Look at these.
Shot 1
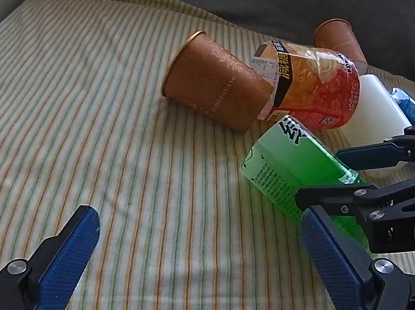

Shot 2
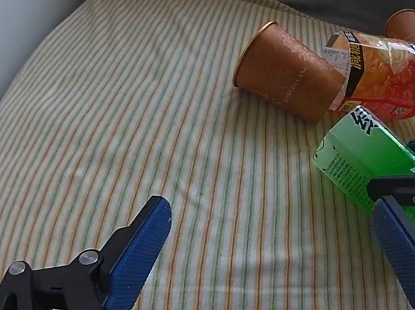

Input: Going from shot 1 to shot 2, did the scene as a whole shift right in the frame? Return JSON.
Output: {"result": "yes"}
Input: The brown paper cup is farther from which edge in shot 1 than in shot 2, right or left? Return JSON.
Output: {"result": "right"}
